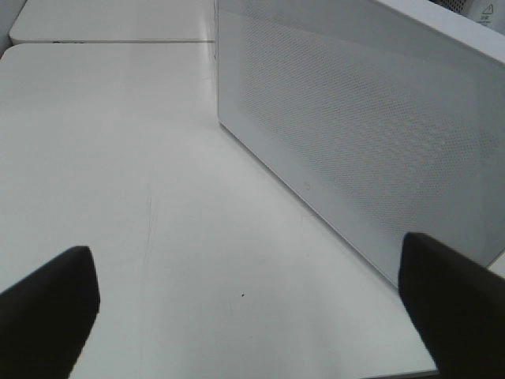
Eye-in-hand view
<question>Tool tip moves 40 centimeters along its heading. Still short of the white microwave at (368,102) afterwards? True or false?</question>
<answer>False</answer>
<question>Lateral shift needed to align the end effector with the white microwave at (368,102) (cm)? Leave out the unit. Count right as positive.</question>
<answer>+9.8</answer>
